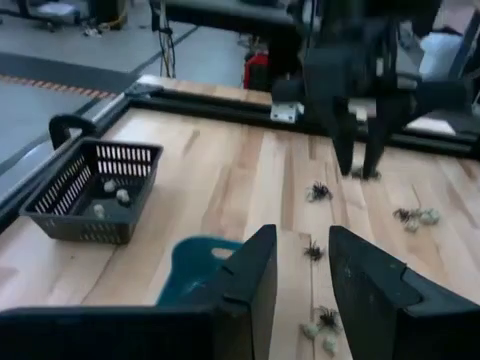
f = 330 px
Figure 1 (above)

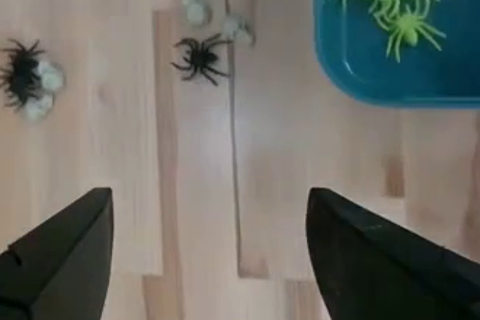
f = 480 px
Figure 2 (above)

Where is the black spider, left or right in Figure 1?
right

